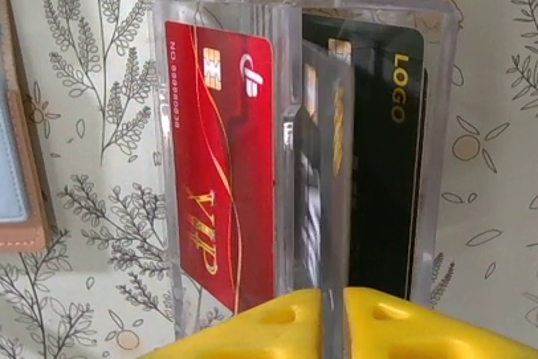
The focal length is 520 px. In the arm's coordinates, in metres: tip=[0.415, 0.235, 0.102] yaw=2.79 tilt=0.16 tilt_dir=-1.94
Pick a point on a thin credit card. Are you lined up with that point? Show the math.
Thin credit card: at (383, 52)
Where the gripper would land: (331, 228)
Error right in the image ≈ 0.011 m
Error up in the image ≈ 0.041 m
Image right, in the arm's axes = (cos(yaw), sin(yaw)) = (cos(2.79), sin(2.79)) = (-0.939, 0.344)
Image up, in the arm's axes = (-sin(yaw), cos(yaw)) = (-0.344, -0.939)
Move = error right × image right + error up × image up = 0.011 × (-0.939, 0.344) + 0.041 × (-0.344, -0.939) = (-0.024, -0.035) m
Target = tip + move = (0.415, 0.235) + (-0.024, -0.035) = (0.391, 0.200) m
Distance to move = √((-0.024)² + (-0.035)²) = 0.042 m
Lined up (within 0.02 m)? 0.042 ≥ 0.02, so no
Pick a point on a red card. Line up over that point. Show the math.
Red card: at (221, 69)
Where the gripper would land: (331, 228)
Error right in the image ≈ -0.029 m
Error up in the image ≈ 0.034 m
Image right, in the arm's axes = (cos(yaw), sin(yaw)) = (cos(2.79), sin(2.79)) = (-0.939, 0.344)
Image up, in the arm's axes = (-sin(yaw), cos(yaw)) = (-0.344, -0.939)
Move = error right × image right + error up × image up = -0.029 × (-0.939, 0.344) + 0.034 × (-0.344, -0.939) = (0.016, -0.042) m
Target = tip + move = (0.415, 0.235) + (0.016, -0.042) = (0.431, 0.193) m
Distance to move = √(0.016² + (-0.042)²) = 0.045 m
Lined up before moving (within 0.02 m)? 0.045 ≥ 0.02, so no
